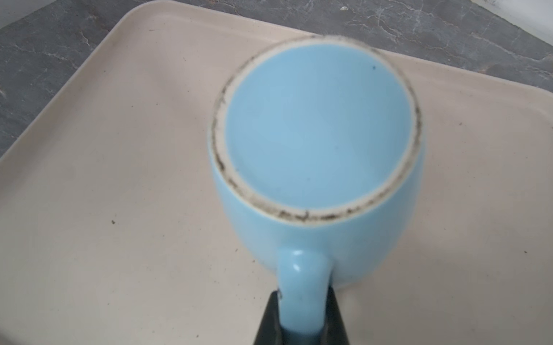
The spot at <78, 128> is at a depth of 21.0 cm.
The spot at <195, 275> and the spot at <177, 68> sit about 16.3 cm from each other.
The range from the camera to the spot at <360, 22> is 22.4 cm.
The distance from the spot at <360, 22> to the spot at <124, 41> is 22.1 cm.
